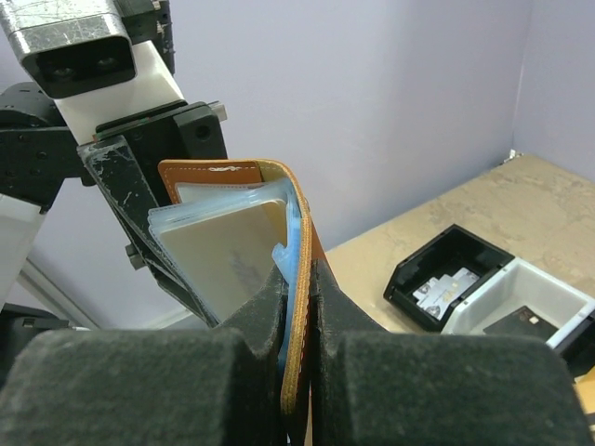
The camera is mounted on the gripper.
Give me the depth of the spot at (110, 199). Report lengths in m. Maybe 0.179 m.
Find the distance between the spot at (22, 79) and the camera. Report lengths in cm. About 46.0 cm.
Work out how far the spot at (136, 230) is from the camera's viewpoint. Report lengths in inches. Roughly 7.4 in from the viewpoint.
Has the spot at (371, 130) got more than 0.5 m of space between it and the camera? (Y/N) Y
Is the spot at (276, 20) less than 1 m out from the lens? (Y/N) Y
